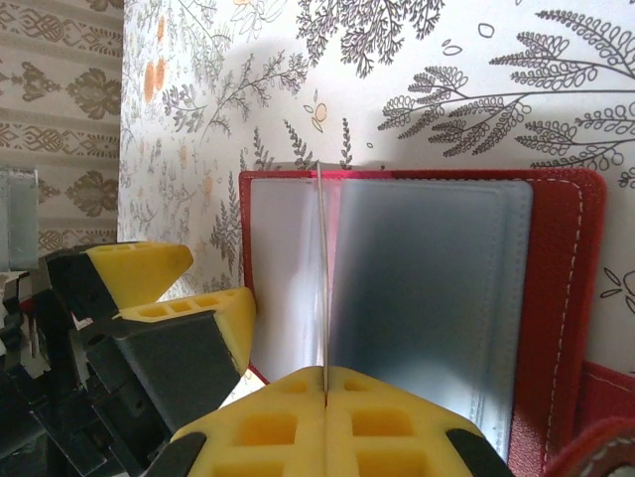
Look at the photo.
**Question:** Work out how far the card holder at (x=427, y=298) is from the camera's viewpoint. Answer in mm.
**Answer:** 103 mm from the camera.

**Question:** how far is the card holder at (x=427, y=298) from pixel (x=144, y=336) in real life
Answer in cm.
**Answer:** ~10.3 cm

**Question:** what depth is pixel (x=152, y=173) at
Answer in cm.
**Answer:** About 37.3 cm.

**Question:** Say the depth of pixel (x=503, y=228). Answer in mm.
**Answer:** Roughly 86 mm.

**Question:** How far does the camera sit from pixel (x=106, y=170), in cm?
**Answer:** Pixel (x=106, y=170) sits about 57.2 cm away.

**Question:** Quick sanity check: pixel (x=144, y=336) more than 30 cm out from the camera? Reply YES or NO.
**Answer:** NO.

